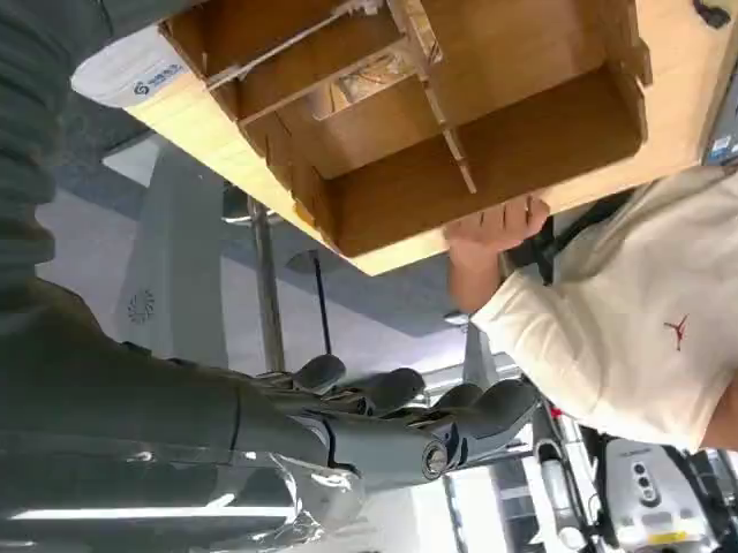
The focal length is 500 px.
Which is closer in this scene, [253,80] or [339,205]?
[253,80]

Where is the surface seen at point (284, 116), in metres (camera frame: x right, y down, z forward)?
(-0.052, -0.099, 0.312)

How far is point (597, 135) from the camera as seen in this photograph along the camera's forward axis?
277 mm

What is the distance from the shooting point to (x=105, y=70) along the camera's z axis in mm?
293

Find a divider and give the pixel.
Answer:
(429, 90)

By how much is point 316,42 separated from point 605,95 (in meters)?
0.167

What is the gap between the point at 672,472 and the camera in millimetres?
1540

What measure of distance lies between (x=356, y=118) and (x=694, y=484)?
1746mm

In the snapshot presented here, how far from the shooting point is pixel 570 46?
28.0 centimetres

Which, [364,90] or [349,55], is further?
[364,90]

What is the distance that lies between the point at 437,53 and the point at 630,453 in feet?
5.659

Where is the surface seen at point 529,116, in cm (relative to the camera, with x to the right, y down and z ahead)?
(9.7, -9.7, 29.9)

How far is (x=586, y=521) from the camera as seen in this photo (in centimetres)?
175.9

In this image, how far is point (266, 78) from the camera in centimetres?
26.2

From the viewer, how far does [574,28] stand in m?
0.272

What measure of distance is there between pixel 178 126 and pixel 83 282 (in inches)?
86.63

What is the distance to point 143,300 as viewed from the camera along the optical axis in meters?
1.308
